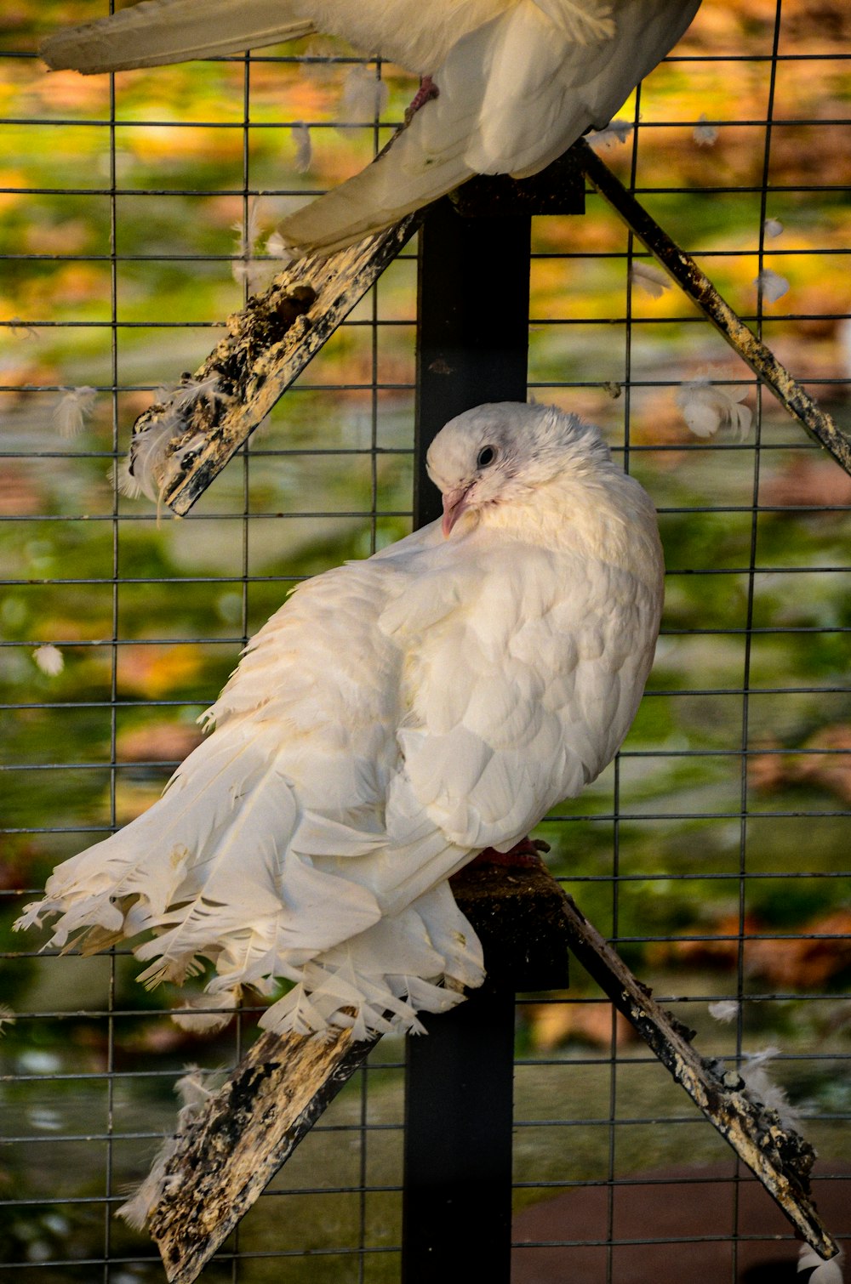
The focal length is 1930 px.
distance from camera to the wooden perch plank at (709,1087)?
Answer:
791 millimeters
